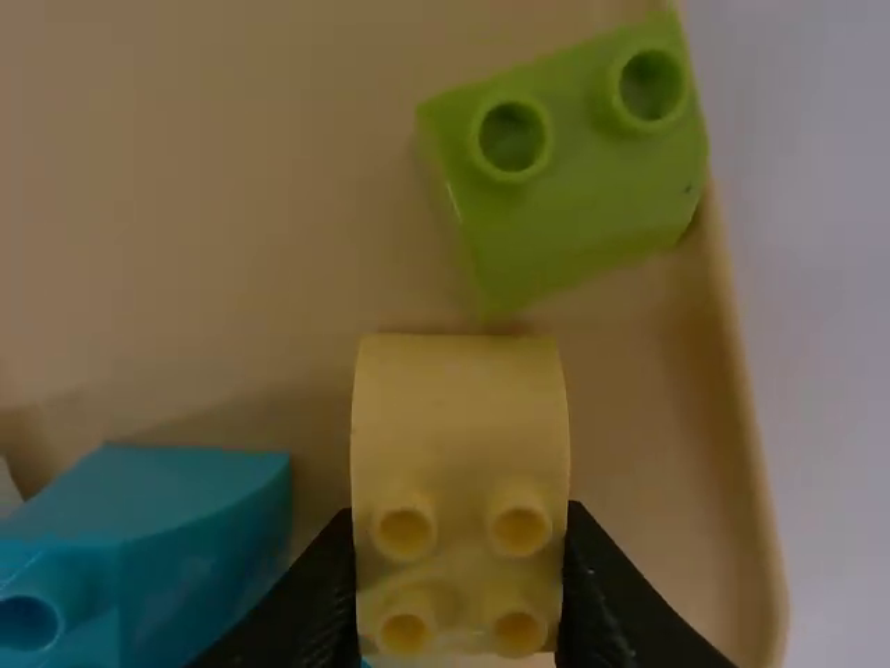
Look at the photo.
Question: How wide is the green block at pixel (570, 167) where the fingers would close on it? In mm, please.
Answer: approx. 34 millimetres

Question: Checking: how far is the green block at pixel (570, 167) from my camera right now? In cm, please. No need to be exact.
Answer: approx. 7 centimetres

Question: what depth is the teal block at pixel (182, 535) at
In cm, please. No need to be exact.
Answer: approx. 7 centimetres

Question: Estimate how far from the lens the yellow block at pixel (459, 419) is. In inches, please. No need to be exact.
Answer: approx. 3 inches

